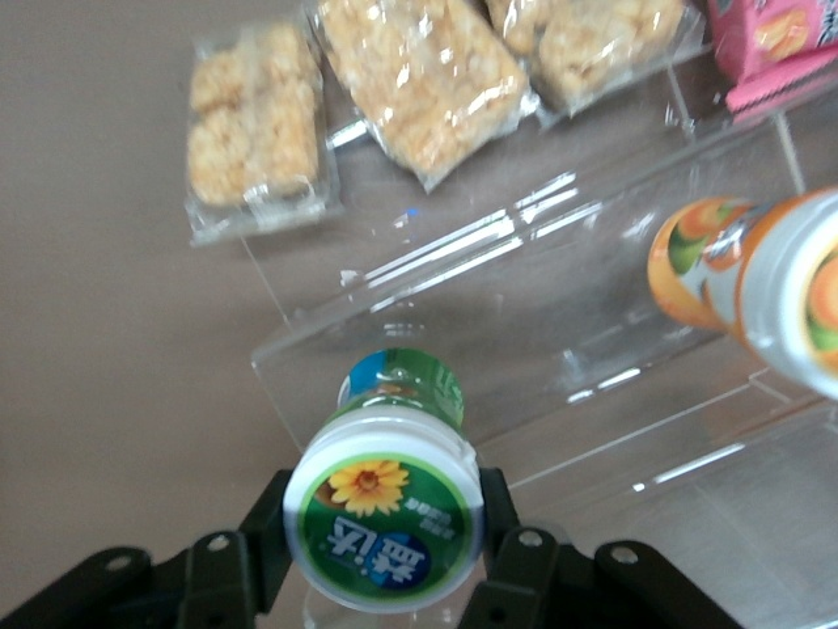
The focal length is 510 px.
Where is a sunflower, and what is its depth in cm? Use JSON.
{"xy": [368, 485], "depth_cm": 13.1}
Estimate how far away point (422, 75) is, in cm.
23.5
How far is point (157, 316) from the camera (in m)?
0.298
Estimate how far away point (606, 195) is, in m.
0.279
